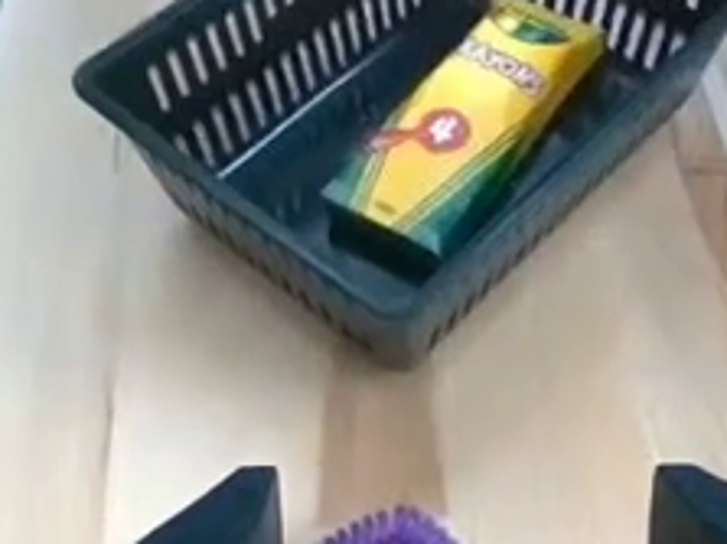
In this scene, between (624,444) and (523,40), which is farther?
(523,40)

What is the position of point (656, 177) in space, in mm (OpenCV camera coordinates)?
(86, -27, 309)

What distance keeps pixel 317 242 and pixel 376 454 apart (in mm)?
68

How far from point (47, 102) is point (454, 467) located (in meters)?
0.180

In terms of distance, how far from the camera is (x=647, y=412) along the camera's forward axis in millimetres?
262

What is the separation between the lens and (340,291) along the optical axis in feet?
0.773

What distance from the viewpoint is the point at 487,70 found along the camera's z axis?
1.008ft

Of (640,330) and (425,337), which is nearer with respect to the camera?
(425,337)

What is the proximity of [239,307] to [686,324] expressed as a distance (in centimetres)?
11.9

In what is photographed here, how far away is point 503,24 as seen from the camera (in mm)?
317

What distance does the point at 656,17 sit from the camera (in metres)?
0.308

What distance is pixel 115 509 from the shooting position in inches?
10.00

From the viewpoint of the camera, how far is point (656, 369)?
10.60 inches

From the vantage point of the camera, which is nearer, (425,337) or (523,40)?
(425,337)

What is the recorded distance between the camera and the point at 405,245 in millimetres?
284

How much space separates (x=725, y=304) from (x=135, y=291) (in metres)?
0.160

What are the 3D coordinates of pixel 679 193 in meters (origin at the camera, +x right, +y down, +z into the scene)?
(0.091, -0.022, 0.304)

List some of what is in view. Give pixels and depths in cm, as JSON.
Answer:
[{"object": "yellow packet", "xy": [461, 125], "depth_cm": 29.8}]
